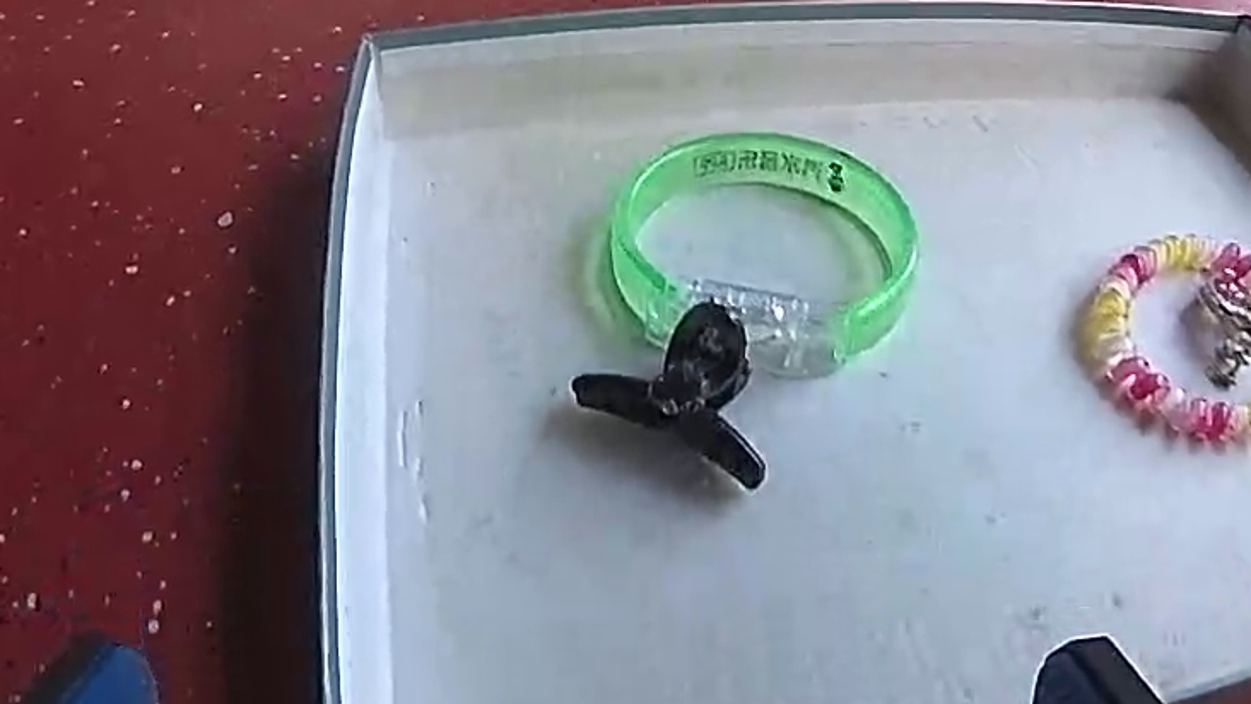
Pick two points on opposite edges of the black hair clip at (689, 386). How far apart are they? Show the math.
Actual size: about 2.9 cm
Opposite edges: (668, 430), (728, 310)
Size in pixels = sqrt((728 - 668)^2 + (430 - 310)^2) = 134 px
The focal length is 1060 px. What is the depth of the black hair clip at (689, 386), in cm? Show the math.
Depth = focal length * actual size / size in pixels = 1060 * 2.9 / 134 = 22.9 cm
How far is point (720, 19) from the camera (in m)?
0.29
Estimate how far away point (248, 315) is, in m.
0.26
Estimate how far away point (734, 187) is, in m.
0.28
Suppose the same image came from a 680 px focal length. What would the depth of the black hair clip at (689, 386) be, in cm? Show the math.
Depth = focal length * actual size / size in pixels = 680 * 2.9 / 134 = 14.7 cm
